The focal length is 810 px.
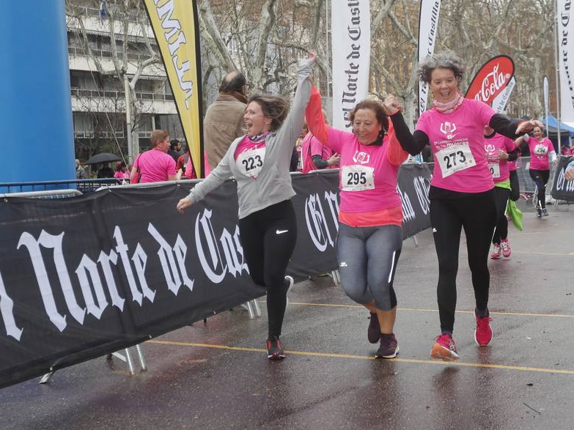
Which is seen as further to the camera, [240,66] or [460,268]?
[240,66]

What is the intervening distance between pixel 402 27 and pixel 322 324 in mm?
30418

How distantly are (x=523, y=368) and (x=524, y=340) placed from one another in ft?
2.85

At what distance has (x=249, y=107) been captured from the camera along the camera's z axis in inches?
238

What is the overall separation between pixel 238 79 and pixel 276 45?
21.7 meters

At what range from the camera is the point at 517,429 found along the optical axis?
4236 mm

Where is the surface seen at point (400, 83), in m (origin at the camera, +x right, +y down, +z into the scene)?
(6.14, -7.09, 43.43)

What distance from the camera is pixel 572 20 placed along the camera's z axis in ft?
62.7

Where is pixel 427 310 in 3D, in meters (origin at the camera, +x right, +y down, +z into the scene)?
(1.34, 0.92, 7.72)

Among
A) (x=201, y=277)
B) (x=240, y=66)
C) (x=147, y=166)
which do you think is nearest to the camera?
(x=201, y=277)

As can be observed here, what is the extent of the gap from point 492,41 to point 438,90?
3362cm

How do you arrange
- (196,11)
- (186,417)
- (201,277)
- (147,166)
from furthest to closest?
(147,166) > (196,11) > (201,277) > (186,417)

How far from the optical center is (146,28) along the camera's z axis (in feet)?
122

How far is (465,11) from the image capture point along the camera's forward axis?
38004mm

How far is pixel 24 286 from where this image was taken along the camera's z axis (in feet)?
16.6

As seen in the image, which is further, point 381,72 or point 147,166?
point 381,72

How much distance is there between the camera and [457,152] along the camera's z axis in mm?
5583

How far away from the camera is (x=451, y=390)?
501cm

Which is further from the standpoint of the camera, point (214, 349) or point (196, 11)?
point (196, 11)

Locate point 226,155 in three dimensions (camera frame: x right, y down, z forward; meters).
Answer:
(-0.45, -0.45, 6.18)

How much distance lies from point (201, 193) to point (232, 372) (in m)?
1.39

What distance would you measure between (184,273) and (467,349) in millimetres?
2312

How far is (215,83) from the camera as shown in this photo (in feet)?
120
